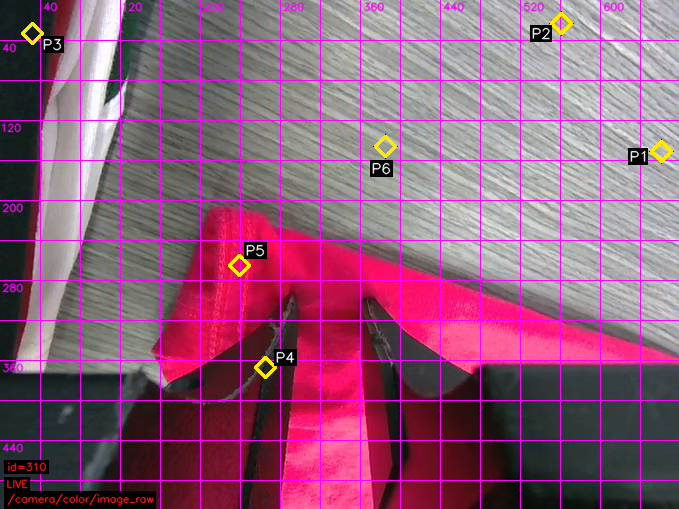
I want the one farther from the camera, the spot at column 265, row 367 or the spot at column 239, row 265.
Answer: spot at column 239, row 265
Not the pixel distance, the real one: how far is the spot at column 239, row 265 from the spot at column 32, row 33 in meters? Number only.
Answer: 0.083
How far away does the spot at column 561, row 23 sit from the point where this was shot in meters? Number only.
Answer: 0.142
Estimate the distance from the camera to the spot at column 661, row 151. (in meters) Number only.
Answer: 0.162
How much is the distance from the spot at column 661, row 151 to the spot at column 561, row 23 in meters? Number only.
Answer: 0.066
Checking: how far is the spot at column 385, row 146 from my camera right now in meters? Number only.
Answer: 0.144
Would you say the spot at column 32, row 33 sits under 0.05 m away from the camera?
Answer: No
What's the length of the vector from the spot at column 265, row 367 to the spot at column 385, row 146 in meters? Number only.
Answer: 0.090
